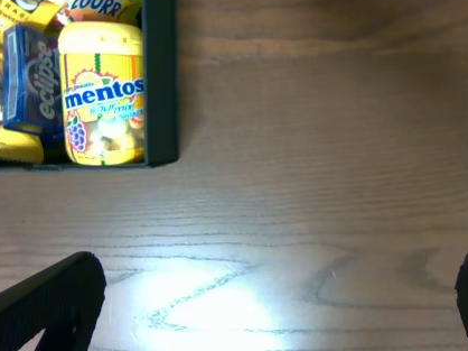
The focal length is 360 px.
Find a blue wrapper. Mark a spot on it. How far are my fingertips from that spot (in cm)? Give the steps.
Where the fingertips would meet: at (278, 281), depth ~ 9.5 cm
Blue wrapper: at (31, 68), depth ~ 25.9 cm
Ahead = object depth - fingertip depth = 25.9 - 9.5 = 16.4 cm
Right of the fingertips ~ -17.8 cm
Down from the fingertips ~ -9.1 cm
Straight-line distance = sqrt(ahead**2 + right**2 + down**2) = sqrt(16.4**2 + (-17.8)**2 + (-9.1)**2) = 25.9 cm
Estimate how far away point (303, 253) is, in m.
0.329
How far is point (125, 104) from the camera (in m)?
0.239
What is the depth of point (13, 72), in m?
0.252
